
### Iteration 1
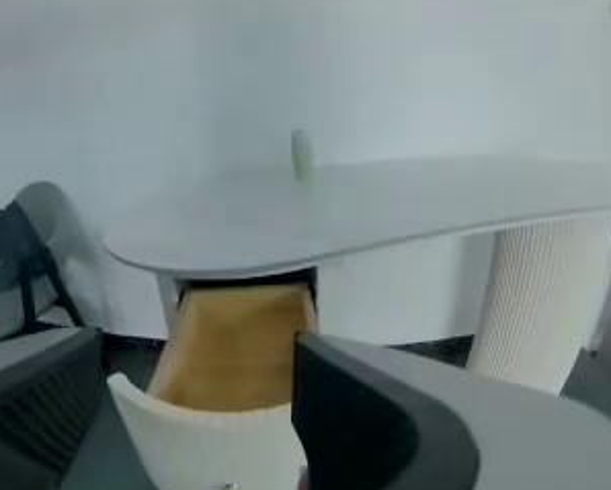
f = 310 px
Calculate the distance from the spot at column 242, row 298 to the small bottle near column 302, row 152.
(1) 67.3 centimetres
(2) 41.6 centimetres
(2)

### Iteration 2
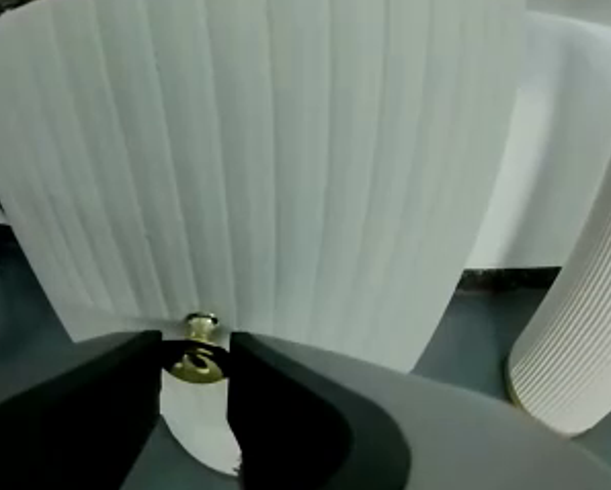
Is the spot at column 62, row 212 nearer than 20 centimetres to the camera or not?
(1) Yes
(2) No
(1)
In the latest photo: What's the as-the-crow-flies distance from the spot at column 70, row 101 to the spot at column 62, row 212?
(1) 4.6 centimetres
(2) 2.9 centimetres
(1)
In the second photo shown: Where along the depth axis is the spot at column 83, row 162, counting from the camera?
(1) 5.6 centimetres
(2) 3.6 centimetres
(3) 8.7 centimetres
(3)
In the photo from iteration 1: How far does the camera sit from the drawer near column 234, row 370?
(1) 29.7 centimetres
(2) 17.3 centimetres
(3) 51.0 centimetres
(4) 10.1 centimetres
(3)
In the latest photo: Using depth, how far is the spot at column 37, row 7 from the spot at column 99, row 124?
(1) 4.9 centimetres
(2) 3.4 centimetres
(1)
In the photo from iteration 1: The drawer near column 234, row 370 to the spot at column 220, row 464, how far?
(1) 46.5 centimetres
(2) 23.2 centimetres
(2)
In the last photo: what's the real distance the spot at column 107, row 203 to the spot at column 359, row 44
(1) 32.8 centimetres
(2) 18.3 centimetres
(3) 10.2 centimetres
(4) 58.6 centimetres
(3)
